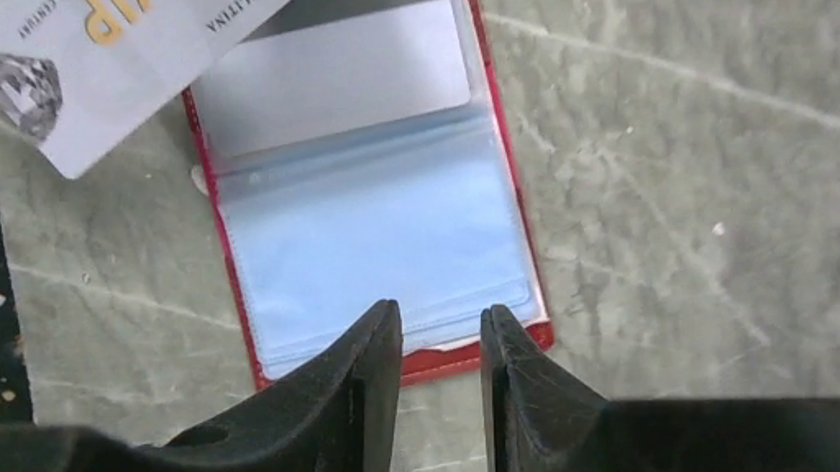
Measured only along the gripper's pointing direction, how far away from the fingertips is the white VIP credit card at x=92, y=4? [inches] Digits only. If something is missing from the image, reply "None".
2
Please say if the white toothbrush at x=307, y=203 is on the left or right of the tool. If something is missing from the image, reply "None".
None
